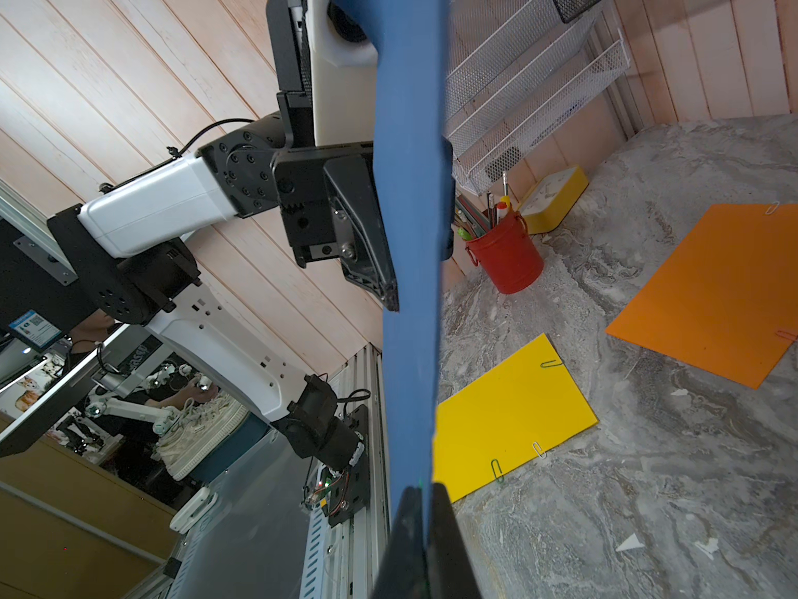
**the red pen cup at column 503, row 252 how wide
(A) 4.9 cm
(B) 15.8 cm
(C) 8.8 cm**
C

**Estimate depth: the red pen cup at column 503, row 252.
(A) 30.2 cm
(B) 107.5 cm
(C) 56.9 cm
(D) 16.0 cm**
C

**what depth is the orange document at column 735, row 293 at
(A) 34.6 cm
(B) 73.6 cm
(C) 16.3 cm**
A

**Determine the distance from the red pen cup at column 503, row 252 to the orange document at column 735, row 293.
(A) 69.9 cm
(B) 45.5 cm
(C) 29.7 cm**
C

